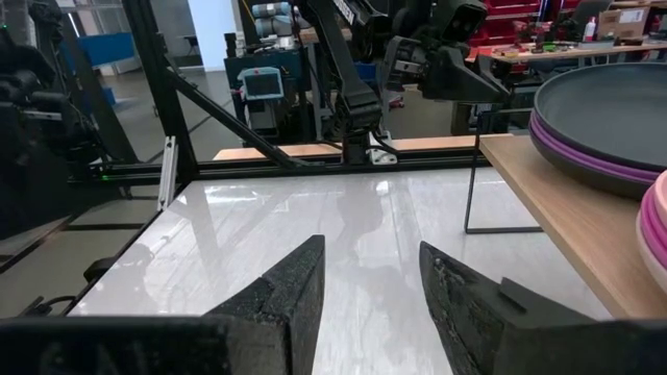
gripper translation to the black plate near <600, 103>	Right by 268mm; up by 17mm; forward by 266mm
